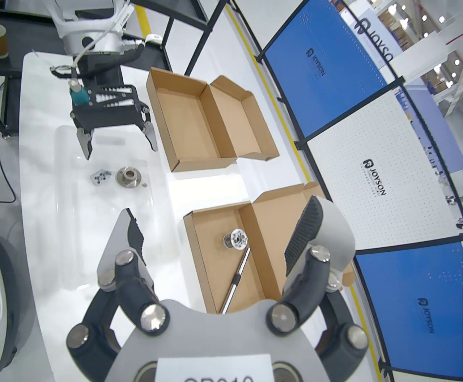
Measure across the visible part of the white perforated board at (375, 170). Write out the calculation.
Real span ≈ 127.1 cm
Endpoints: (350, 115), (409, 242)
Span in the image = √((409 - 350)² + (242 - 115)²) = 140 px
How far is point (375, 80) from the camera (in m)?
1.41
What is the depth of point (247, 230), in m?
0.54
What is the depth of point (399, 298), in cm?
149.2
